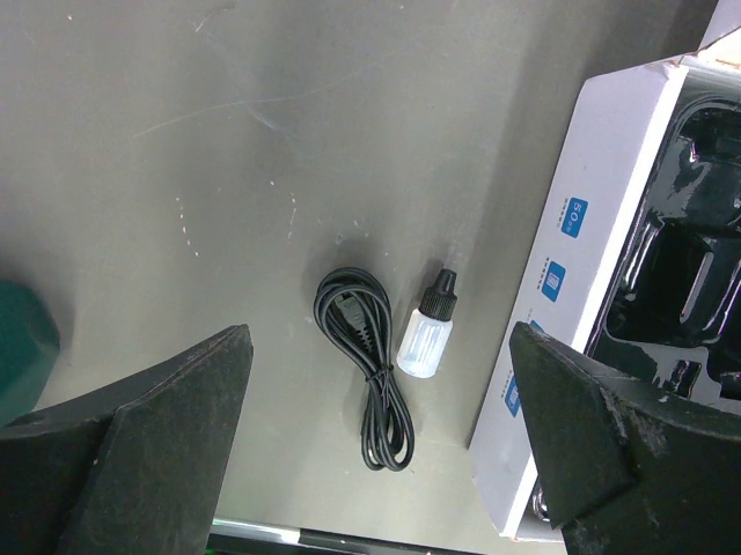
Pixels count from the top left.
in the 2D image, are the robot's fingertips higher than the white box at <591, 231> No.
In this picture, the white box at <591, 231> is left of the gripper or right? Right.
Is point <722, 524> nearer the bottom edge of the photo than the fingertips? Yes.
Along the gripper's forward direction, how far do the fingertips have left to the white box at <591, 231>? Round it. Estimated 5 cm.
